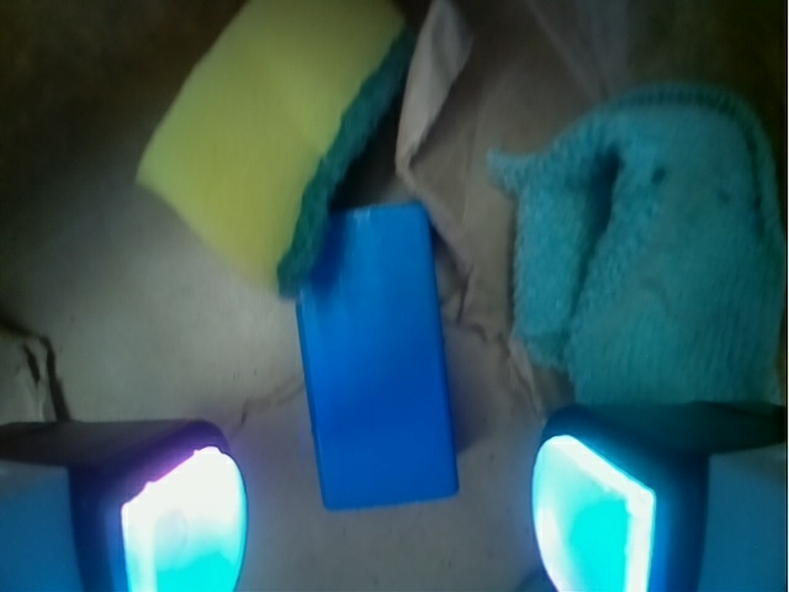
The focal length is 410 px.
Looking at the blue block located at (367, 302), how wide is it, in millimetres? Around 29 millimetres, I'd say.
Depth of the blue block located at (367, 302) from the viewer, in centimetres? The blue block located at (367, 302) sits about 8.4 centimetres away.
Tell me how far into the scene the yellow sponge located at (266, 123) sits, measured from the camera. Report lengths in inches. 2.4 inches, roughly.
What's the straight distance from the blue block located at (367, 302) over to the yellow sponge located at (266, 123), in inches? Best guess: 1.5 inches.
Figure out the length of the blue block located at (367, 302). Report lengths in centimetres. Around 6.2 centimetres long.
